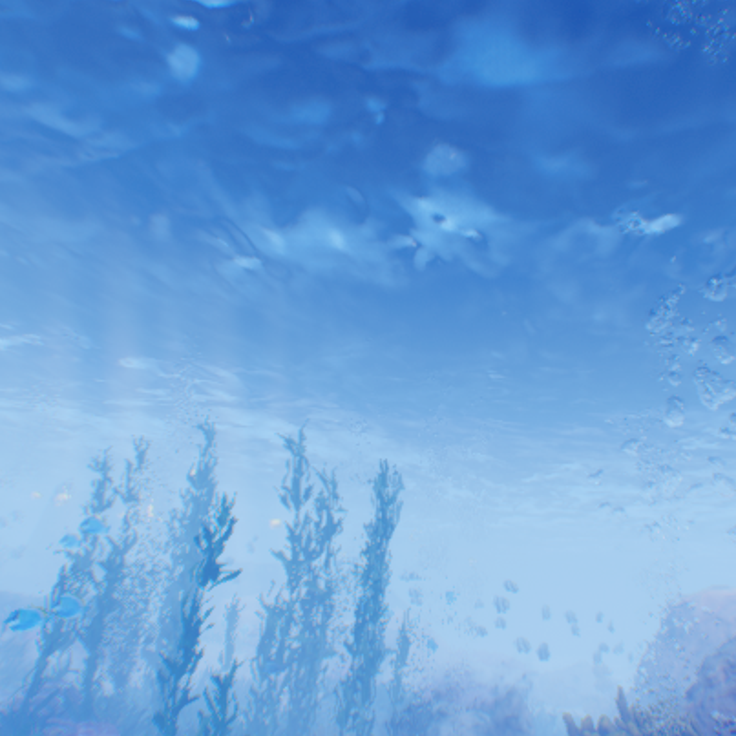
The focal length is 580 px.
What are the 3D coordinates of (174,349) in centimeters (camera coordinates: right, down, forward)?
(-730, -68, 2362)

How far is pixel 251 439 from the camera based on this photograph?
118 ft

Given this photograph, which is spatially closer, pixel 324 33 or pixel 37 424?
pixel 324 33

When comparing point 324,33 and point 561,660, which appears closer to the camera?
point 324,33

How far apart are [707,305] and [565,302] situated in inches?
154

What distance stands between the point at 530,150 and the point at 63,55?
8513 millimetres

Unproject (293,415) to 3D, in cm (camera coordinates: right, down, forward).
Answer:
(-362, 243, 3022)

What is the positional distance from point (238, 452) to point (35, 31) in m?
31.3

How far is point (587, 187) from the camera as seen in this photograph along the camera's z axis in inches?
466

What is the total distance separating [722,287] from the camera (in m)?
14.4

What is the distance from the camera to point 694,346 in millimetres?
17619

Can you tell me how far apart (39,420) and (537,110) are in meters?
36.0

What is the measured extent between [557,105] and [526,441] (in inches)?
866

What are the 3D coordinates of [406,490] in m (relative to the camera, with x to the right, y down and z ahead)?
(3.26, 9.79, 46.47)

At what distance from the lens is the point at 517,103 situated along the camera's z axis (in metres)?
10.2

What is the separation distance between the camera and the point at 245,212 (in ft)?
47.6

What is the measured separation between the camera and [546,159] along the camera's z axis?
1130 cm

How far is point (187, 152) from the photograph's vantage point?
1282 cm

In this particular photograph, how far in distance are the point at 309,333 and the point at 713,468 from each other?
24516 millimetres

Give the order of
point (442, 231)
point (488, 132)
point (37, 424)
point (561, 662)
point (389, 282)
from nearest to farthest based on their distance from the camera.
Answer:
point (488, 132) → point (442, 231) → point (389, 282) → point (37, 424) → point (561, 662)

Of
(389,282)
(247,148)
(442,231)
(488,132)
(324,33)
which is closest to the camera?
(324,33)

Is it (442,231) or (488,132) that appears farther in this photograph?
(442,231)

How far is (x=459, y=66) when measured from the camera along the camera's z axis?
9714mm
